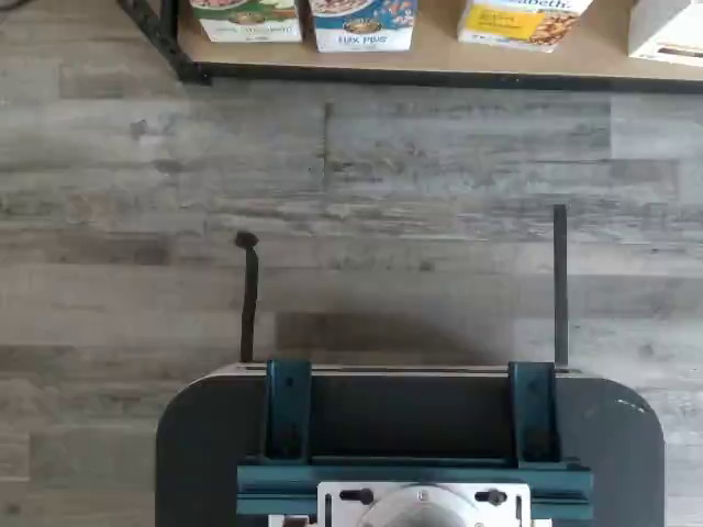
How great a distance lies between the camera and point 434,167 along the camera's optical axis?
3.231 ft

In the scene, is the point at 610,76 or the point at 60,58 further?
the point at 60,58

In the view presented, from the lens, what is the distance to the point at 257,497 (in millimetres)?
599

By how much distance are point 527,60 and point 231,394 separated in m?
0.598

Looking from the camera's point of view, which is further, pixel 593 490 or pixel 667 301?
pixel 667 301

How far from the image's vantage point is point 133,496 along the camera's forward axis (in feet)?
3.245

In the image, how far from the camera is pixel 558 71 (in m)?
0.911

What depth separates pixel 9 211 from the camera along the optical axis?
1001 mm

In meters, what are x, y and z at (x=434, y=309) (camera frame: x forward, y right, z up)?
(0.982, 0.109, -0.050)

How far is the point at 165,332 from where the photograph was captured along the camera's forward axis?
3.256ft

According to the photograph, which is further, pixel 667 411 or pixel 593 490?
pixel 667 411

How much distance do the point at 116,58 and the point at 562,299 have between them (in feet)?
2.477

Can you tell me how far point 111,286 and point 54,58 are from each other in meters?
0.353

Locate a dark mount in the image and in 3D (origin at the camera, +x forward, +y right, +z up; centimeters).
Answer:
[412,450], at (66.3, 5.2, -17.5)

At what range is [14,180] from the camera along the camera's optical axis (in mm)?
1002

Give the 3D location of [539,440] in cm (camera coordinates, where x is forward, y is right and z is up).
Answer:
(62.7, 16.9, -15.6)

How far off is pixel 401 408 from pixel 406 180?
16.71 inches

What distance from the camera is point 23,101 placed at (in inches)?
39.52
